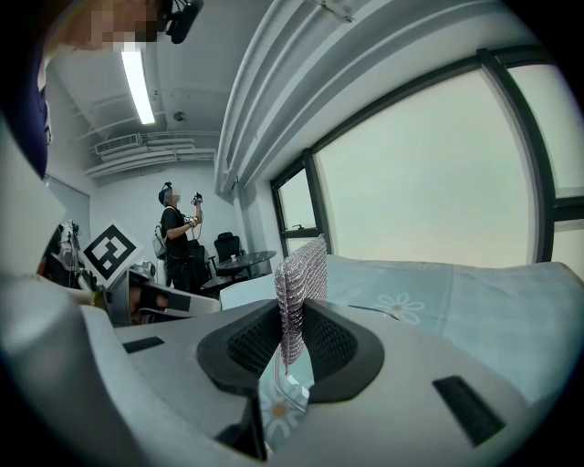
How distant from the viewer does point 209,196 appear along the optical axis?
2611 mm

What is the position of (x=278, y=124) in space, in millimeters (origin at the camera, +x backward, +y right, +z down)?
(-1163, -116, -1062)

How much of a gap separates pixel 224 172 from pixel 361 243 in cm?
212.9

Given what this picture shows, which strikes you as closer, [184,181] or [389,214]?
[389,214]

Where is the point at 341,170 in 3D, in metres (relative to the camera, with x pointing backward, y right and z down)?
(-1.141, 0.462, -0.555)

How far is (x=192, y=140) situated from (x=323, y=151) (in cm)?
250.5

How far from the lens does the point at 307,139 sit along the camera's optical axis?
1155 millimetres

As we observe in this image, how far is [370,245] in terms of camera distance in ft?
3.459

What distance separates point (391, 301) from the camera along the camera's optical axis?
337 millimetres

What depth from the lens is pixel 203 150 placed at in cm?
216.9

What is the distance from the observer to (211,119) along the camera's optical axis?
6.300 ft

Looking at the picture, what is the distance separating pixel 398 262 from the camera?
589 mm

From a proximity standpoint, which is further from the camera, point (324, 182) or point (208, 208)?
point (208, 208)

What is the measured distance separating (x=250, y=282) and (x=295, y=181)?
138.9 centimetres

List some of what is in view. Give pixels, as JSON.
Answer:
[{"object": "scrubber", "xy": [299, 284]}]

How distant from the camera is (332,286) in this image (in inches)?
20.97

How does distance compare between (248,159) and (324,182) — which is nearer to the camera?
(324,182)

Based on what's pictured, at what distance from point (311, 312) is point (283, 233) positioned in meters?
2.084
